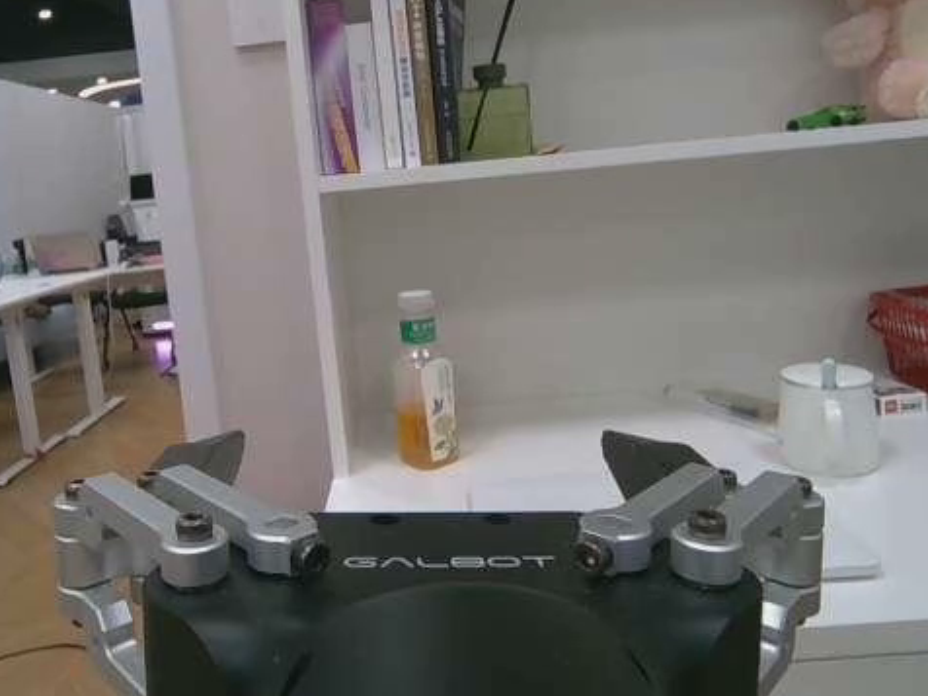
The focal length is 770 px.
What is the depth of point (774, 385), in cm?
106.7
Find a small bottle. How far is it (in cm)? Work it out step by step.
Position in the image: (424, 375)
Edges: (418, 290), (428, 469)
Apparent span = √((428 - 418)² + (469 - 290)²) = 179 px
Actual span ≈ 20.6 cm
Distance = focal length · actual span / apparent span = 770 · 20.6 / 179 = 88.6 cm
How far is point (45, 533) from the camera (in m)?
2.53
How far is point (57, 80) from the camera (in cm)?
644.1
